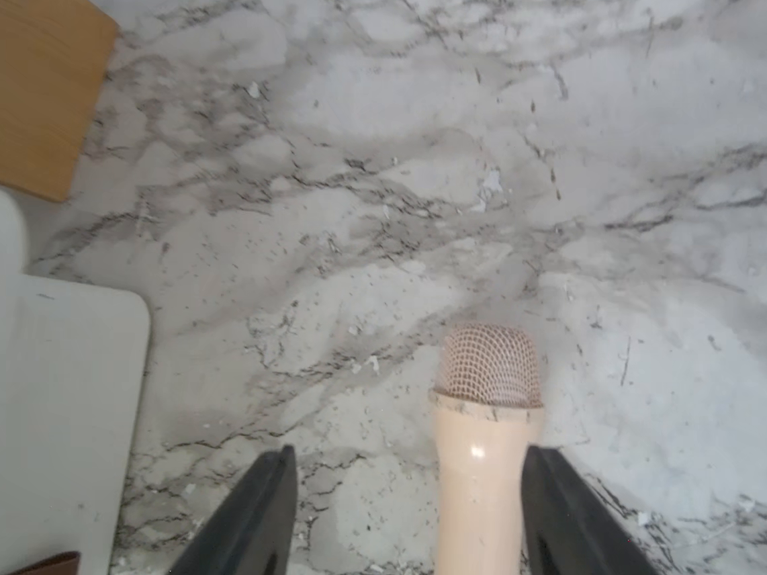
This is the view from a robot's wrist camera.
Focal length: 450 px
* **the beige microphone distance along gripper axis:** 0.063 m
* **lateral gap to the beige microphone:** right 0.035 m
